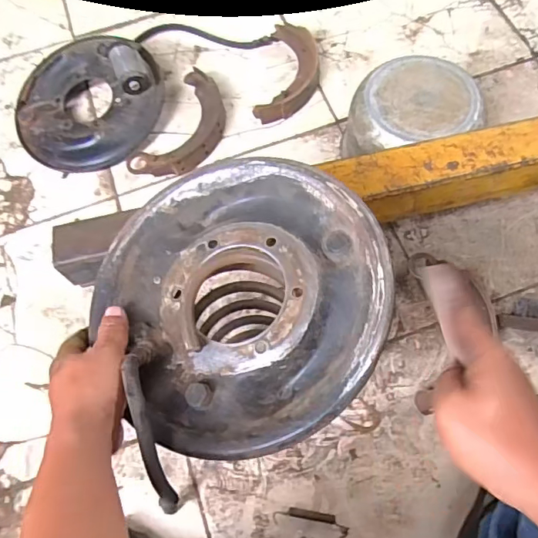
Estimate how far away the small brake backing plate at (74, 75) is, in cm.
88.0
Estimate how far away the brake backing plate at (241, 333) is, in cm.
43.6
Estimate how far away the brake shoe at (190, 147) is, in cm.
88.2
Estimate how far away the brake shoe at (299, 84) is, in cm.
92.0
